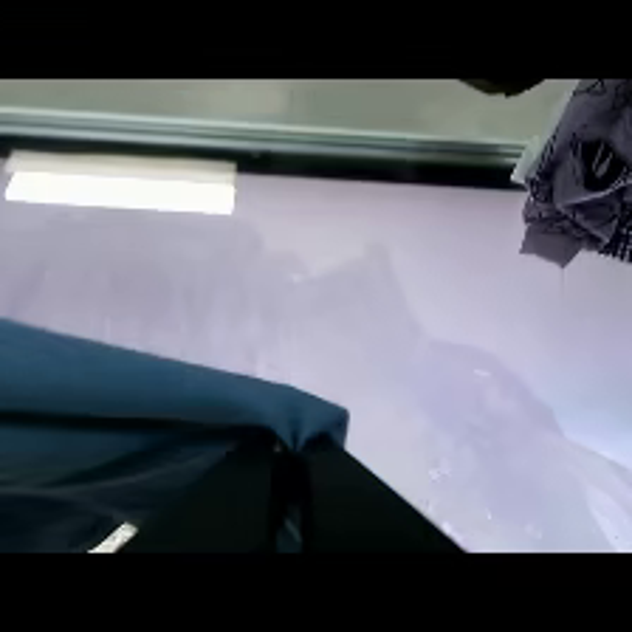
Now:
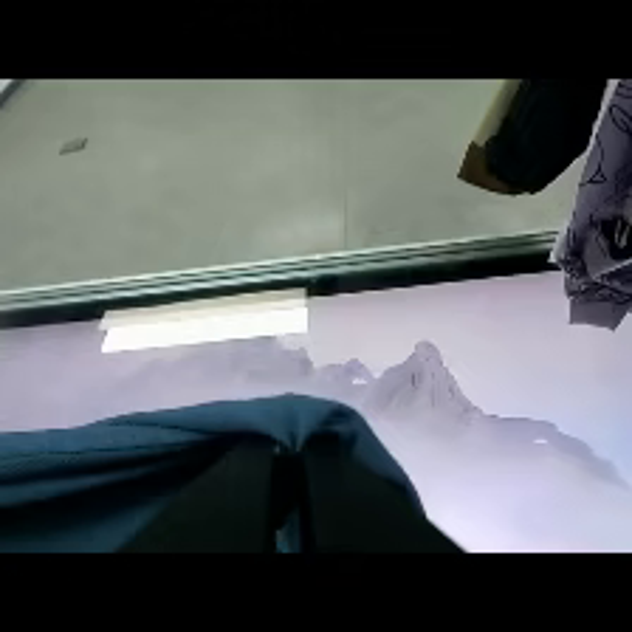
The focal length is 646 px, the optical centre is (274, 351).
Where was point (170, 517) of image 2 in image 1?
on the gripper
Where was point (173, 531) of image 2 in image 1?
on the gripper
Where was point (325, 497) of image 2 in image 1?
on the gripper
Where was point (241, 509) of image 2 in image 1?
on the gripper
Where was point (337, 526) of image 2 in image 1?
on the gripper
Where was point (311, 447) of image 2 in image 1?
on the gripper
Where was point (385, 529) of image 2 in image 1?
on the gripper
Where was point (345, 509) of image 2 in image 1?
on the gripper
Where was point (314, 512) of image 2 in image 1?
on the gripper
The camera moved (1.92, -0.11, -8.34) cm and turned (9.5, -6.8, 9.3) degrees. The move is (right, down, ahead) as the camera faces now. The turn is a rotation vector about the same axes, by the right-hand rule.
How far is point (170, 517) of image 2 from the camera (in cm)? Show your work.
Same point in image 1: it moves with the camera, so can't triangulate
Depth by eye ≈ 10.9 cm
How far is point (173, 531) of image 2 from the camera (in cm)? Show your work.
Same point in image 1: it moves with the camera, so can't triangulate
Depth by eye ≈ 10.4 cm
